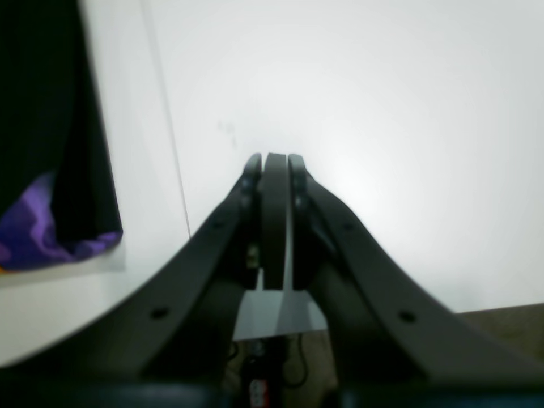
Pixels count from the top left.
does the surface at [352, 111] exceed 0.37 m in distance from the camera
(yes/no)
no
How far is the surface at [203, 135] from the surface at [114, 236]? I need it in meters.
around 0.081 m
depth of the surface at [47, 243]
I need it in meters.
around 0.179 m
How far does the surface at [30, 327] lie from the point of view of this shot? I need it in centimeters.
around 19.9 cm
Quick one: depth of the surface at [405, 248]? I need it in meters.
around 0.175 m
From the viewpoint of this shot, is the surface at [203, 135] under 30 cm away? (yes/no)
yes
